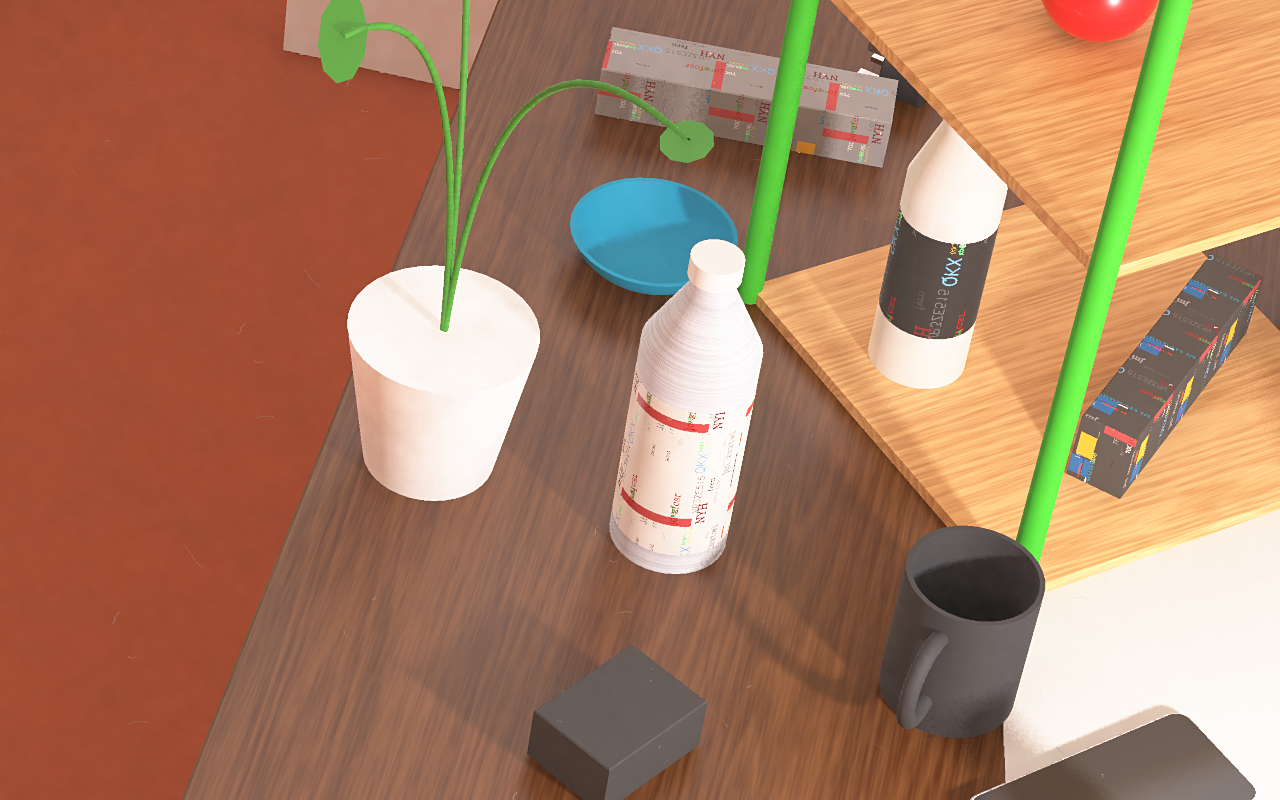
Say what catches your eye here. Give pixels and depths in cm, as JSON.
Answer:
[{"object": "box", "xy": [744, 95], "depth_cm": 249.6}]

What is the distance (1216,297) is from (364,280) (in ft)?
4.002

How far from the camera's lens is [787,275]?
2.411 m

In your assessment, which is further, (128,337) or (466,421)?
(128,337)

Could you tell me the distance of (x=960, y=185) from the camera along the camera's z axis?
88.54 inches

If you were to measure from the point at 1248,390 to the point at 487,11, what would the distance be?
1.353 metres

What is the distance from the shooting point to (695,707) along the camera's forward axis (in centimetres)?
209.0

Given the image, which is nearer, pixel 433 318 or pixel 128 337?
pixel 433 318

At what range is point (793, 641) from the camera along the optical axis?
218.7cm

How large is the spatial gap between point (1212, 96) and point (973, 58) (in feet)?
0.450

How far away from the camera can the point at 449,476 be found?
7.280 ft

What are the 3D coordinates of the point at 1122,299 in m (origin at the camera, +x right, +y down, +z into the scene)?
(0.303, -0.063, 2.435)

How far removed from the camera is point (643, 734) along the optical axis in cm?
207.1

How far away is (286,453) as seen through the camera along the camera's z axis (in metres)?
3.257

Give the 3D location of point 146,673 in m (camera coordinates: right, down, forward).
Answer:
(-0.389, 0.215, 3.051)

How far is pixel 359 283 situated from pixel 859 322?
1.114 metres

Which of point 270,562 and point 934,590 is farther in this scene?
point 270,562

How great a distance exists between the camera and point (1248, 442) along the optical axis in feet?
7.705
